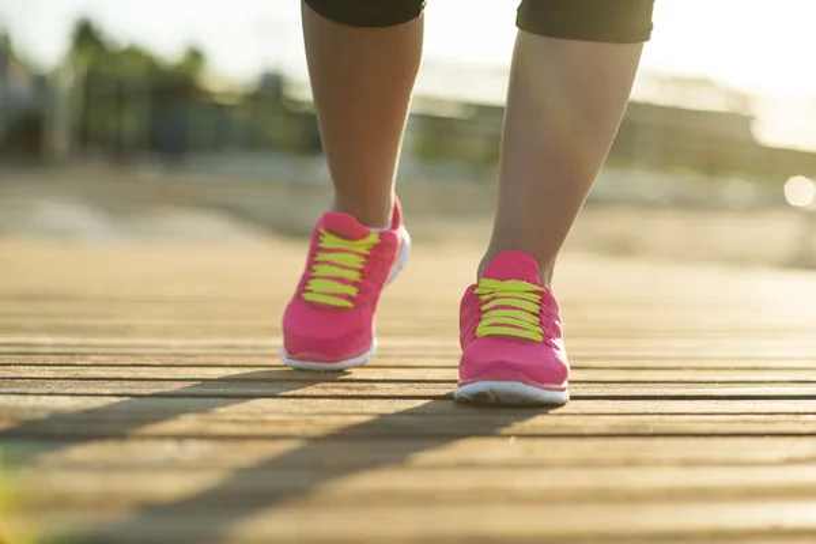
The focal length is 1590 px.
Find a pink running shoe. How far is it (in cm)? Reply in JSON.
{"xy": [342, 293], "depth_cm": 145.3}
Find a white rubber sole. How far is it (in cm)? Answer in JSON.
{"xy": [373, 344], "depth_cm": 149.2}
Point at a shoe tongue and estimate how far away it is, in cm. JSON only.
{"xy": [513, 268], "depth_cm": 134.1}
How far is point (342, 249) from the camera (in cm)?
146.3
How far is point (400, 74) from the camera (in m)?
1.449
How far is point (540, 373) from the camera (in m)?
1.275
